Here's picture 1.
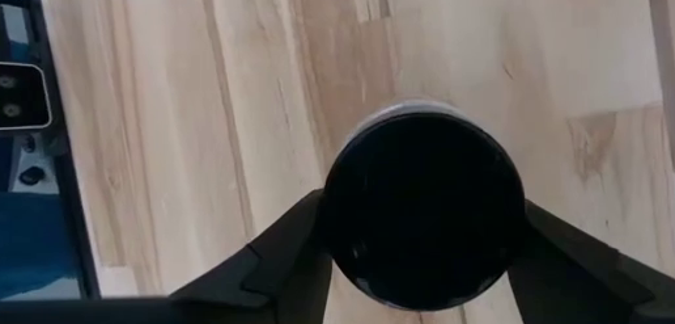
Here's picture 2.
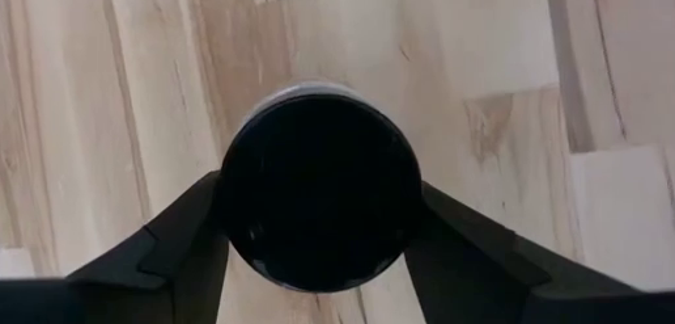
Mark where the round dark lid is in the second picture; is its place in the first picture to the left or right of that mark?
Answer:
Right
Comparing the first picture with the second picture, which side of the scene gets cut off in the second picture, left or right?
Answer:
Left
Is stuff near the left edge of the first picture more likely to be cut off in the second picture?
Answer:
Yes
